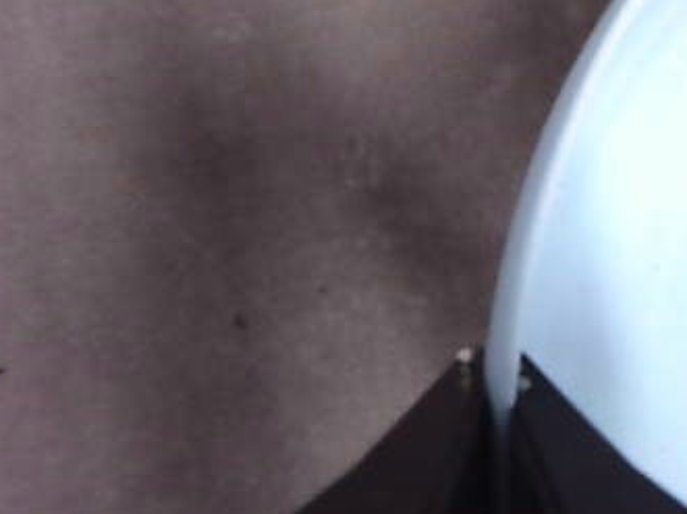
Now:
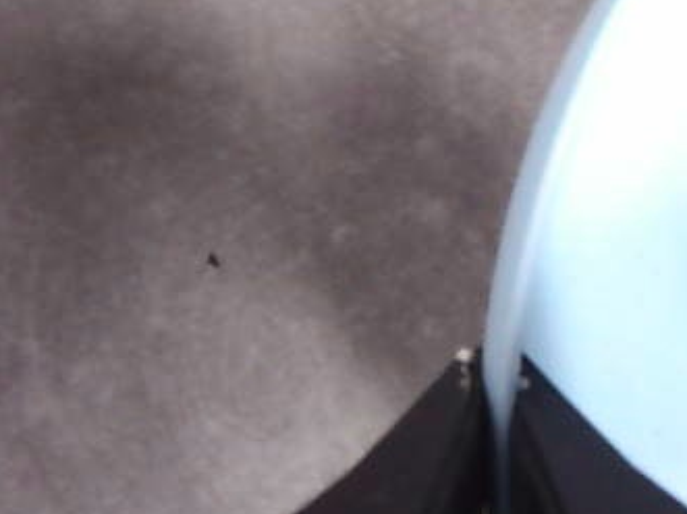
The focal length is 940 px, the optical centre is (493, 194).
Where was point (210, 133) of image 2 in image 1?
hidden
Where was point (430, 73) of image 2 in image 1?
out of view
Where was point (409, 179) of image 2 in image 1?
out of view
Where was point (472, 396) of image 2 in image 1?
on the gripper
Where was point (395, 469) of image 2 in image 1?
on the gripper
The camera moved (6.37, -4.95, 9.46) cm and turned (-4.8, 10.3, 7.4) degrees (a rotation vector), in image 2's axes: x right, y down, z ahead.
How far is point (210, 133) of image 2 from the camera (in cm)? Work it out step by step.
Match in image 1: hidden, so can't triangulate
Depth ~ 26.7 cm
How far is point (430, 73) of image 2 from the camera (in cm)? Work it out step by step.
Match in image 1: out of view, so can't triangulate
Depth ~ 29.1 cm
